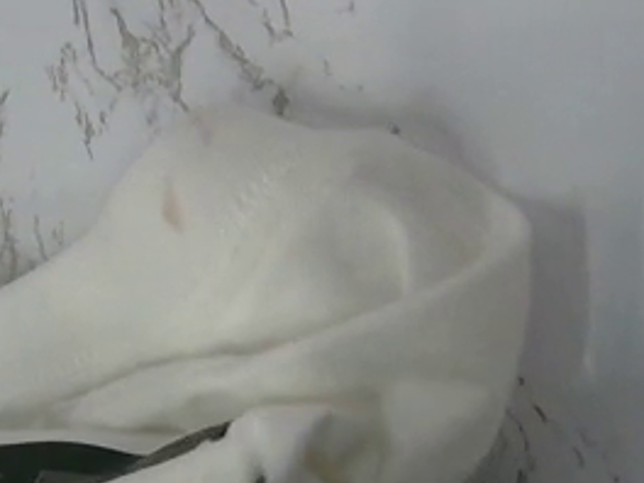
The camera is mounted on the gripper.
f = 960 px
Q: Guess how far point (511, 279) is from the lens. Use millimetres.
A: 136
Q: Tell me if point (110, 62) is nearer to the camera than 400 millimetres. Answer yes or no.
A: Yes.
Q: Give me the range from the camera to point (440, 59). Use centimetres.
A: 14.6
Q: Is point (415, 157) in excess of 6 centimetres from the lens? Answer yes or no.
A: Yes.
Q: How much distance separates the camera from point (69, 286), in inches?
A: 7.1
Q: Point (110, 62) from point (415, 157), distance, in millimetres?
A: 68
